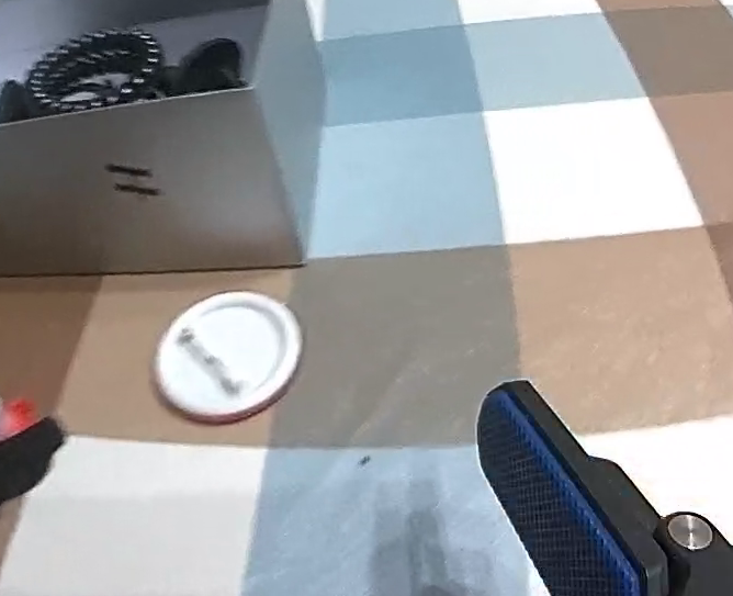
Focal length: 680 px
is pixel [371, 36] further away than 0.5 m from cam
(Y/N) N
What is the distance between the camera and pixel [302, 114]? 20.7 cm
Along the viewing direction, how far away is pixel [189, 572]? 14.7 cm
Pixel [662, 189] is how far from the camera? 20.1 cm
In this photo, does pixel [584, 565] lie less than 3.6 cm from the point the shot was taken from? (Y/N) N
